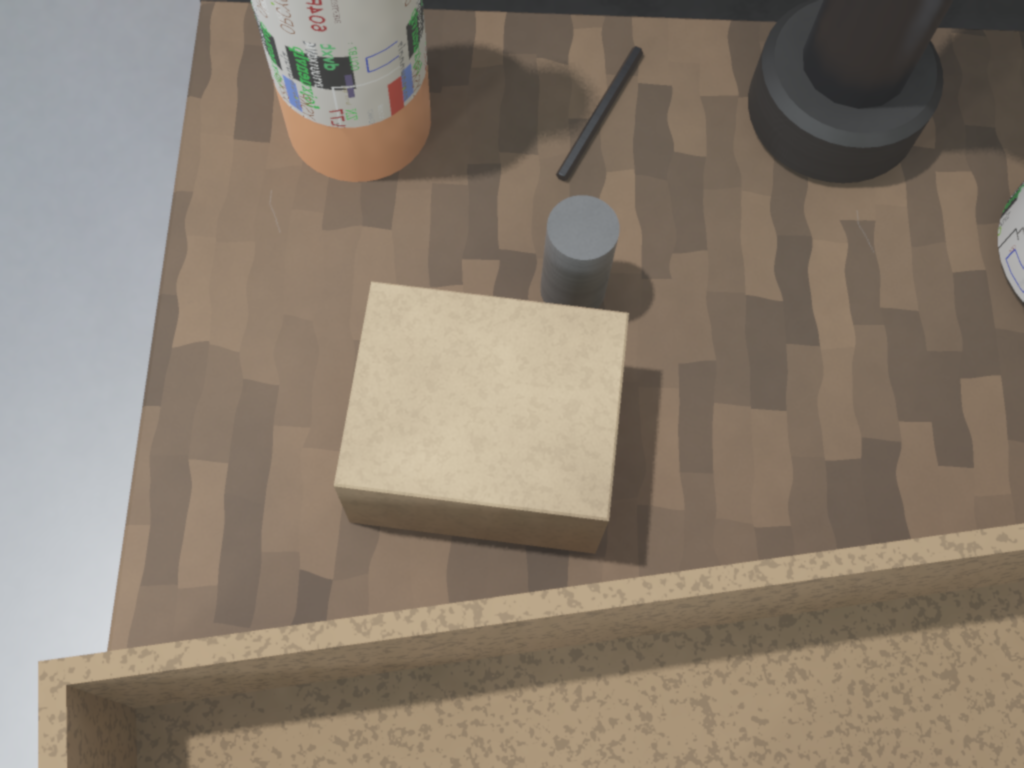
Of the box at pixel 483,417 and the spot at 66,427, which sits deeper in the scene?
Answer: the spot at 66,427
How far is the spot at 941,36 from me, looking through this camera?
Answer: roughly 51.3 cm
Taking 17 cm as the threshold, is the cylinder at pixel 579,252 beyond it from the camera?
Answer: yes
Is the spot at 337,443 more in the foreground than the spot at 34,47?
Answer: yes
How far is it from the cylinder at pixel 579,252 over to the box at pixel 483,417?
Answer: roughly 7.0 cm
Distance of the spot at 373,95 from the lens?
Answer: roughly 42.7 cm
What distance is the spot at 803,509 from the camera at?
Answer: roughly 43.6 cm
